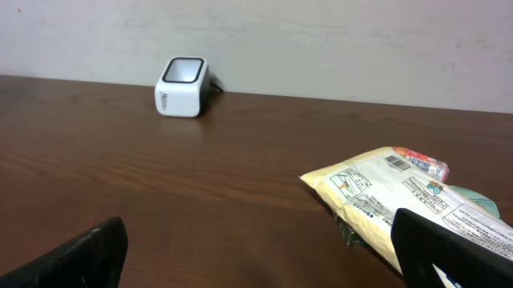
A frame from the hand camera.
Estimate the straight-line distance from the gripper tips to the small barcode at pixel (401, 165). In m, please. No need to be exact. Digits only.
0.26

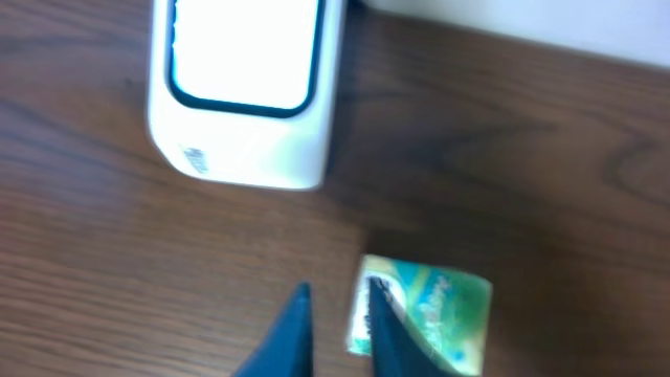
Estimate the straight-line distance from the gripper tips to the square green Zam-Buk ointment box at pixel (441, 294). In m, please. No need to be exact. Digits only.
0.11

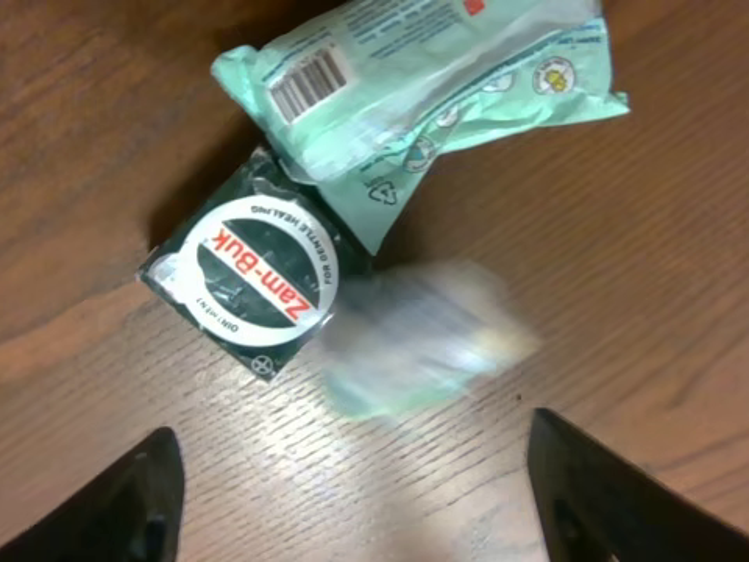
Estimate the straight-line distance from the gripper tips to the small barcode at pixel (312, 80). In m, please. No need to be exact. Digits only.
0.11

